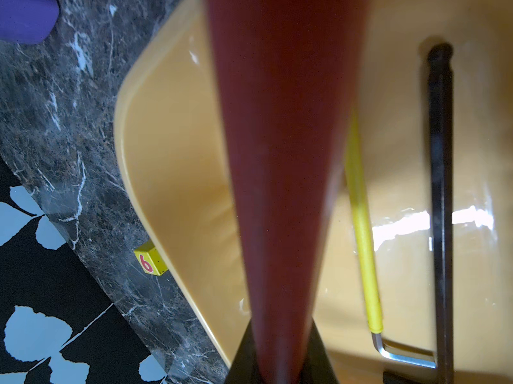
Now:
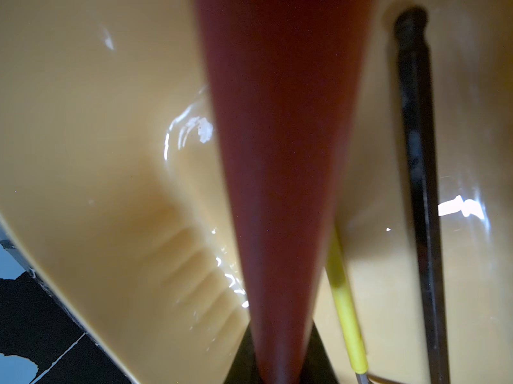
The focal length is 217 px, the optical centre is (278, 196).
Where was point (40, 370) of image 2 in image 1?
[74, 332]
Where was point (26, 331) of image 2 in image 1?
[62, 297]
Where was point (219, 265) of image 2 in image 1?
hidden
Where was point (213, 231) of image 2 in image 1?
hidden
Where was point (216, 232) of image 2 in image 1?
hidden
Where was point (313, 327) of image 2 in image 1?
on the gripper
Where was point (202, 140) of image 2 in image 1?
hidden
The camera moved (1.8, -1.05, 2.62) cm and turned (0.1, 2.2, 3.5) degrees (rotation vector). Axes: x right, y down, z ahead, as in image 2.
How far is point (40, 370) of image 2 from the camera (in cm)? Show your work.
Match in image 1: (74, 332)
Lens distortion: small, but non-square pixels can throw off triangulation
Estimated depth ≈ 37.9 cm
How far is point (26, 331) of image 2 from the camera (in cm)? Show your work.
Match in image 1: (62, 297)
Lens distortion: small, but non-square pixels can throw off triangulation
Estimated depth ≈ 37.8 cm
